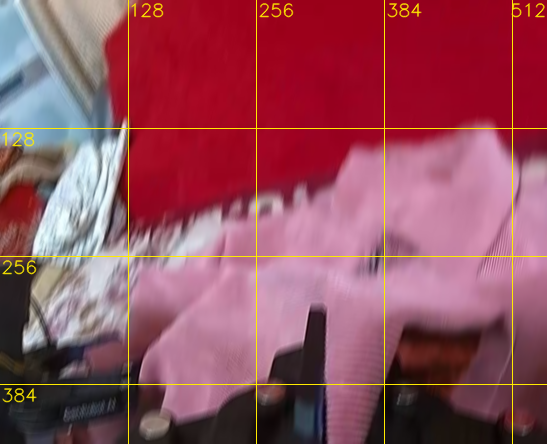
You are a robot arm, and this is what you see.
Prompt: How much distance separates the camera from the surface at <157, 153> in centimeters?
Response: 74.4cm

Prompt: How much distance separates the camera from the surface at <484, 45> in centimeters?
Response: 33.4cm

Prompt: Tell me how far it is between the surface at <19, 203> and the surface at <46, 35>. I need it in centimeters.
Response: 78.7cm

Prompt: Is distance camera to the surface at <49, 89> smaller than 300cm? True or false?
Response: true

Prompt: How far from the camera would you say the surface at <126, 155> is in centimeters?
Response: 83.1cm

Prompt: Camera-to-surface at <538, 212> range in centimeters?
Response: 17.1cm

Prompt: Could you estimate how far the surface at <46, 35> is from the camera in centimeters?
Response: 113.0cm

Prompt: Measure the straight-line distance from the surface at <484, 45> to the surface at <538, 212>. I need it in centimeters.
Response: 26.9cm

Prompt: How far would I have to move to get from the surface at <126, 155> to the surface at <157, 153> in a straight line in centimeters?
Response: 14.0cm

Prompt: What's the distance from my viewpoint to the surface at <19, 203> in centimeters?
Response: 79.8cm

